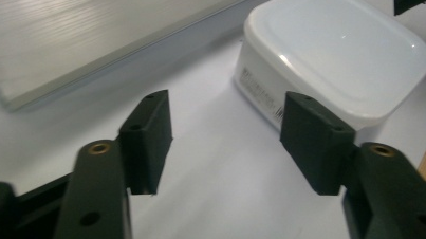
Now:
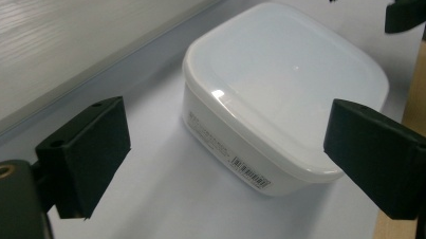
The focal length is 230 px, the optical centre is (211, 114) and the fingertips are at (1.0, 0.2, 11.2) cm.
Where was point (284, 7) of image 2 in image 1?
out of view
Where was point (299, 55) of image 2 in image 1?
[347, 28]
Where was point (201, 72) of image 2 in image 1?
[263, 32]
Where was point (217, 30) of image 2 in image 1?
[275, 0]
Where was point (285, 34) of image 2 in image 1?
[335, 10]
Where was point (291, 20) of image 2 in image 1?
out of view
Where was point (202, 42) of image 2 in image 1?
[263, 8]
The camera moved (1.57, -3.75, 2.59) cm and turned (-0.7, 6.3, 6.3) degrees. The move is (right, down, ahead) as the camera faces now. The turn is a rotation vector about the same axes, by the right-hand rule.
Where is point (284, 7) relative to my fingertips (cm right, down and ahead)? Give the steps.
Same point in image 1: out of view, so can't triangulate
Estimated depth ~ 18.2 cm
Right of the camera = (x - centre x) * depth / focal length = (284 - 211) * 18.2 / 230 = 5.8 cm
Down from the camera = (y - centre y) * depth / focal length = (7 - 114) * 18.2 / 230 = -8.5 cm
From the fingertips = (right, down, depth) - fingertips = (5.8, -8.5, 18.2) - (1.0, 0.2, 11.2) = (4.8, -8.7, 7.0) cm
Between the fingers? no
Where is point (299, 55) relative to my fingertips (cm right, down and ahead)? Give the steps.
Same point in image 1: (347, 28)
Lens distortion: small
With the camera's turn undone = (347, 28) rotated by (0.7, -6.3, -6.3) degrees = (306, 17)
Shift in y = 17 - 55 = -38 px
Pixels from centre = 17 - 114 = -97 px
Depth = (focal length * move down - pixels from centre * move ahead) / shift = (230 * (-3.75) - (-97) * 2.59) / (-38) = (-862.5 - (-251.23)) / (-38) = -611.27 / (-38) = 16.1 cm
Right of the camera = (x - centre x) * depth / focal length = (299 - 211) * 16.1 / 230 = 6.2 cm
Down from the camera = (y - centre y) * depth / focal length = (55 - 114) * 16.1 / 230 = -4.1 cm
From the fingertips = (right, down, depth) - fingertips = (6.2, -4.1, 16.1) - (1.0, 0.2, 11.2) = (5.2, -4.3, 4.9) cm
Between the fingers? no
